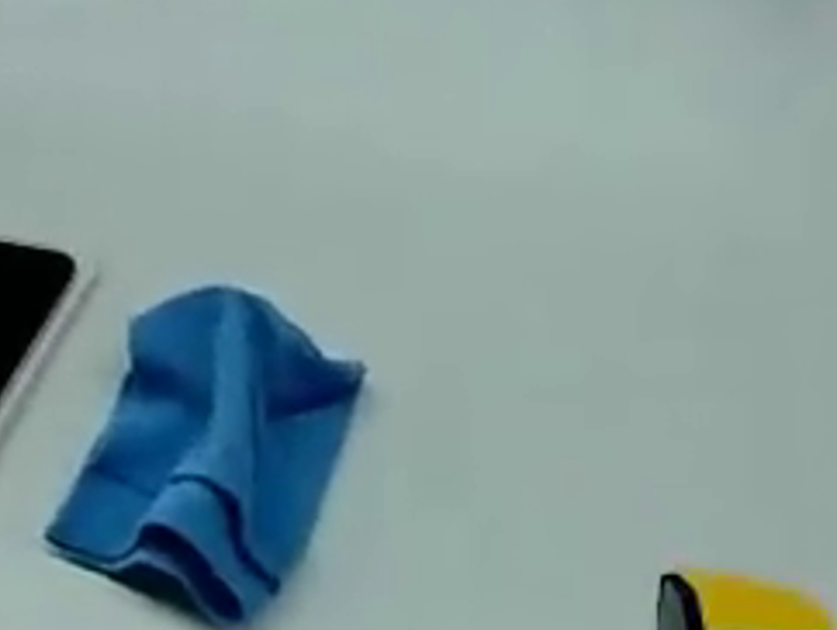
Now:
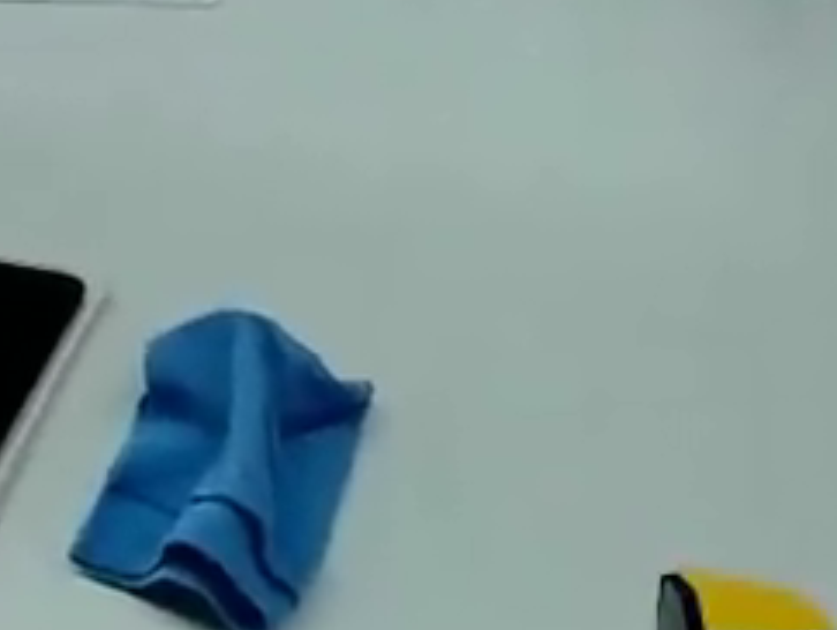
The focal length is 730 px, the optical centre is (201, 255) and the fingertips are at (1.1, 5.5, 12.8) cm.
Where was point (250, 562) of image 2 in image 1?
[228, 545]
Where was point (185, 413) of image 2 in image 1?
[169, 392]
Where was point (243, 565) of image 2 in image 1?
[221, 549]
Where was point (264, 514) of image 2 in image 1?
[243, 495]
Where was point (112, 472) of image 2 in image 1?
[93, 452]
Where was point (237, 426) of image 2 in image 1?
[221, 406]
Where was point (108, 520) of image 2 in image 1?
[87, 501]
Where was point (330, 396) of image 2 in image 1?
[320, 376]
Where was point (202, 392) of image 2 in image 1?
[186, 371]
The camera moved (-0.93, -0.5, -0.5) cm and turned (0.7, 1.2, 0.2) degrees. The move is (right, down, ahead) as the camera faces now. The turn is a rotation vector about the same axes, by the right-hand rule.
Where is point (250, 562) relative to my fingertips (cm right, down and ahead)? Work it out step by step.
Same point in image 1: (228, 545)
Lens distortion: large, but it mostly cancels out here
Corrected for the turn = (228, 545) rotated by (-0.7, -1.2, -0.2) degrees = (214, 555)
Shift in x = 214 - 250 = -36 px
Pixels from centre = 214 - 201 = 13 px
Depth = (focal length · move right - pixels from centre · move ahead) / shift = (730 · (-0.93) - 13 · (-0.5)) / (-36) = (-678.9 - (-6.5)) / (-36) = -672.4 / (-36) = 18.7 cm
Right of the camera ≈ 1.4 cm
Down from the camera ≈ 8.4 cm
From the fingertips = (right, down, depth) - fingertips = (1.4, 8.4, 18.7) - (1.1, 5.5, 12.8) = (0.3, 2.9, 5.9) cm
Would closing now pinch that exact spot? no
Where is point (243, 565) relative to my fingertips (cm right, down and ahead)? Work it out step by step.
Same point in image 1: (221, 549)
Lens distortion: large, but it mostly cancels out here
Corrected for the turn = (221, 549) rotated by (-0.7, -1.2, -0.2) degrees = (207, 559)
Shift in x = 207 - 243 = -36 px
Pixels from centre = 207 - 201 = 6 px
Depth = (focal length · move right - pixels from centre · move ahead) / shift = (730 · (-0.93) - 6 · (-0.5)) / (-36) = (-678.9 - (-3)) / (-36) = -675.9 / (-36) = 18.8 cm
Right of the camera ≈ 1.2 cm
Down from the camera ≈ 8.6 cm
From the fingertips = (right, down, depth) - fingertips = (1.2, 8.6, 18.8) - (1.1, 5.5, 12.8) = (0.1, 3.1, 6.0) cm
Would closing now pinch that exact spot? no
